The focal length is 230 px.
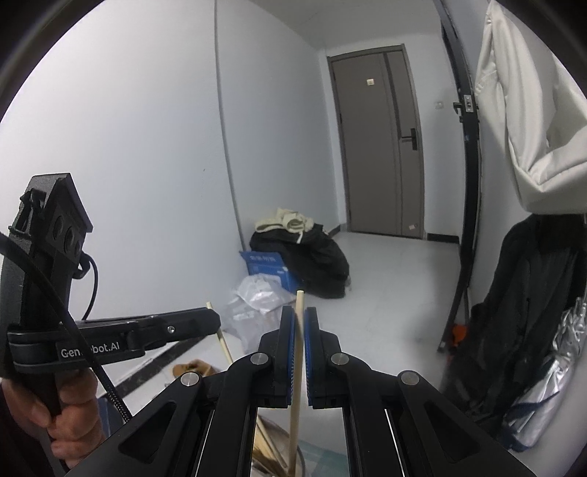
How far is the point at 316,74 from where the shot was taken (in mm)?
1756

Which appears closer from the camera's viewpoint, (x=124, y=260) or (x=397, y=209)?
(x=124, y=260)

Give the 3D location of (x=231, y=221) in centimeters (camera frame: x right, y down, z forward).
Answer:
(-38.3, -19.1, 122.6)

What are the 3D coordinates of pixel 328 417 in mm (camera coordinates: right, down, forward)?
(105, 584, 655)

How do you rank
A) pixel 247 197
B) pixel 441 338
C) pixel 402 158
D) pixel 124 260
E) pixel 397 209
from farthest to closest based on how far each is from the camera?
1. pixel 397 209
2. pixel 402 158
3. pixel 247 197
4. pixel 441 338
5. pixel 124 260

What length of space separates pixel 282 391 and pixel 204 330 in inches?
3.66

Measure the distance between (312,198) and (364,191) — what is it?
26.09 inches

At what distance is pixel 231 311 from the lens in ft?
3.73

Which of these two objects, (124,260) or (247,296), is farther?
(247,296)

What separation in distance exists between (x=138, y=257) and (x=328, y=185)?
185.1 cm

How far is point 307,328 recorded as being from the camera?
4.04 inches

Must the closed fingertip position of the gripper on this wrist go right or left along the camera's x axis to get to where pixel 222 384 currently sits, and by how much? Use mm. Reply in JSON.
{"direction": "left", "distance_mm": 27}

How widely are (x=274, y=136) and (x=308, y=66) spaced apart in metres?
1.05

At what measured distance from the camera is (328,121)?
204.6 cm

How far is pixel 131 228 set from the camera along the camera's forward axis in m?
0.75

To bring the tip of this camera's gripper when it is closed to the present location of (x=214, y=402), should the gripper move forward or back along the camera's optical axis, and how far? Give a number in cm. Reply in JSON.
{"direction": "back", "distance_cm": 6.7}

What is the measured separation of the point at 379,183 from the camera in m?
2.11

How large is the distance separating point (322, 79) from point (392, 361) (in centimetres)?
253.5

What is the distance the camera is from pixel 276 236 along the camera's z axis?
4.068ft

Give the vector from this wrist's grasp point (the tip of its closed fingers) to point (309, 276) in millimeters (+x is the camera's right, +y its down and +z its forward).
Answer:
(50, 81, 1090)

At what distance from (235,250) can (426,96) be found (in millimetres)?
2111

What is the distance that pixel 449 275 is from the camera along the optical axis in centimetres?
136.8

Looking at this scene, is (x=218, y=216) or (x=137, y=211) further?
(x=218, y=216)

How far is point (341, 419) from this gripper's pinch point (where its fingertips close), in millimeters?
764

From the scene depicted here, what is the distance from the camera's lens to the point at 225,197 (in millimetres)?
1168

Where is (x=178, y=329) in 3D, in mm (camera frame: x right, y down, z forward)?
(-76, 47, 123)

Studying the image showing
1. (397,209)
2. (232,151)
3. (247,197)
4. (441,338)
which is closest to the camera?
(441,338)
